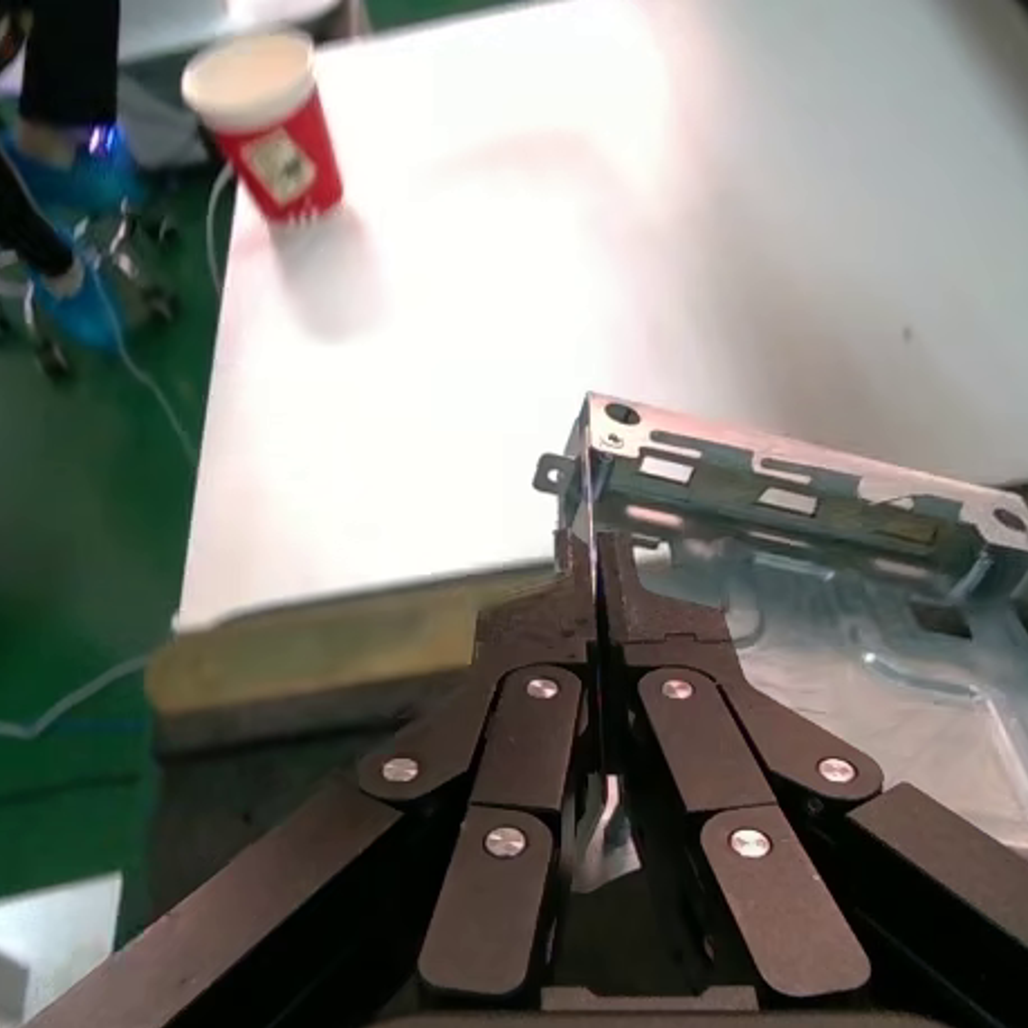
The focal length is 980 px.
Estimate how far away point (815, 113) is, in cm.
65.9
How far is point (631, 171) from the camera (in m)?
0.659
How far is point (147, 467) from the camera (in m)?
1.723
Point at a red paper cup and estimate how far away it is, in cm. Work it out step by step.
Location: (252, 99)
Opposite edges: (217, 140), (325, 117)
Apparent span = sqrt((325 - 217)**2 + (140 - 117)**2) = 110 px
Physical span ~ 6.9 cm
Distance = focal length * physical span / apparent span = 980 * 6.9 / 110 = 61.5 cm
